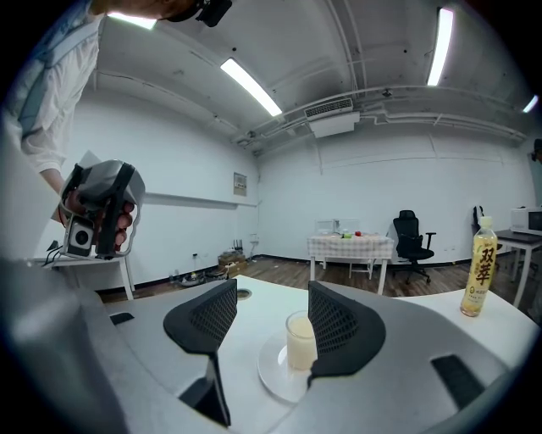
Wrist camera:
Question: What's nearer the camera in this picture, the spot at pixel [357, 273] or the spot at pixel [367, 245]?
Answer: The spot at pixel [367, 245]

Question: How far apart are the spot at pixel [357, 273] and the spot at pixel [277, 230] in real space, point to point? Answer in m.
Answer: Roughly 2.10 meters

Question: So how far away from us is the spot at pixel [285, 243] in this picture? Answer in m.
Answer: Roughly 3.23 meters

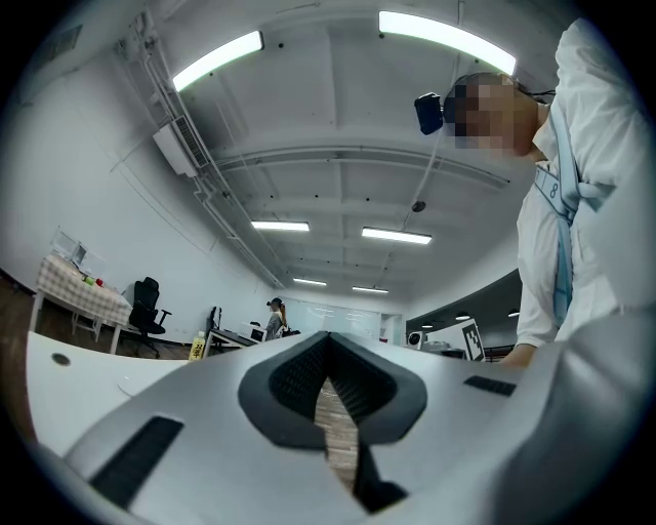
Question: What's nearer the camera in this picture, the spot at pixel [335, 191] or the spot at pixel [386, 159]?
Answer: The spot at pixel [386, 159]

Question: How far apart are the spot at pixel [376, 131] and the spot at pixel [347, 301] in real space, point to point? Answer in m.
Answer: Roughly 5.62 meters

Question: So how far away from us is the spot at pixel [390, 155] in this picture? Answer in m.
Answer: Roughly 2.06 meters

